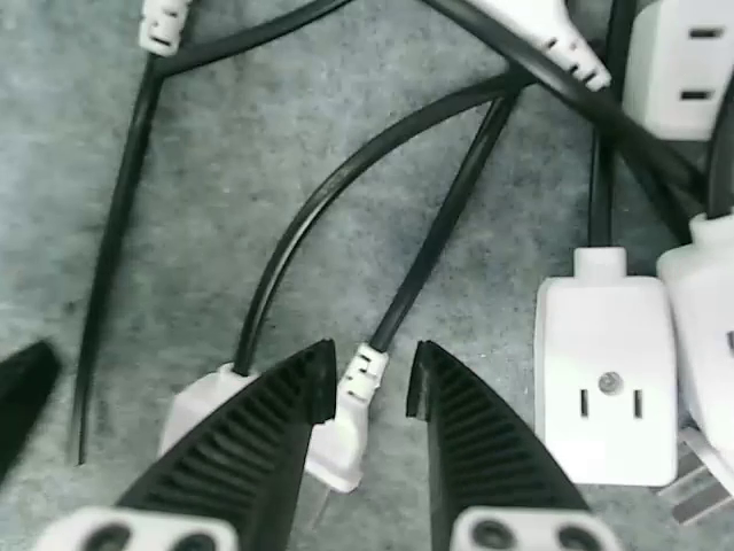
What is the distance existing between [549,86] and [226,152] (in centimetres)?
8.6

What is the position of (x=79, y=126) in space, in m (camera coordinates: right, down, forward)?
(-0.086, -0.043, 0.150)

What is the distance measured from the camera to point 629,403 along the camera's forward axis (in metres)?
0.124

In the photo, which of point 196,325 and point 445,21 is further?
point 196,325

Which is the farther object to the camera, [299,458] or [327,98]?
[327,98]

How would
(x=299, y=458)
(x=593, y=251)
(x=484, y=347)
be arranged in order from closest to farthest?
(x=299, y=458) → (x=593, y=251) → (x=484, y=347)

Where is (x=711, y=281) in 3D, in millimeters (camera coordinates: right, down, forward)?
(74, 1, 115)

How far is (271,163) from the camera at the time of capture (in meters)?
0.144

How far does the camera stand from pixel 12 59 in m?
0.148

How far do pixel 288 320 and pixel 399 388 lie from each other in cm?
3.9

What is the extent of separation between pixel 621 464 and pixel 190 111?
14.5 cm

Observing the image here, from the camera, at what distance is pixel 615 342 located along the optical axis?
4.86 inches

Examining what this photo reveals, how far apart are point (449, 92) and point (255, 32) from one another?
0.175 ft

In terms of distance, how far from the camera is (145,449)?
17.1cm

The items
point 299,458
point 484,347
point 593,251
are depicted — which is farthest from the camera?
point 484,347

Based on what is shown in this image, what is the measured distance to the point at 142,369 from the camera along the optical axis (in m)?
0.164

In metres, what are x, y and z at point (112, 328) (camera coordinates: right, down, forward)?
(-0.083, 0.016, 0.162)

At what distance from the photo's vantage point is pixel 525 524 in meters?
0.074

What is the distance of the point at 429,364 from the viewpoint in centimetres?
11.6

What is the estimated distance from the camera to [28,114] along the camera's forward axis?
5.95 inches

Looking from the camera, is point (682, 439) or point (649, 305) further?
point (682, 439)

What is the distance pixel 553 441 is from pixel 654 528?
0.057 m

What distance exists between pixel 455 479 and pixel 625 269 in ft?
0.238
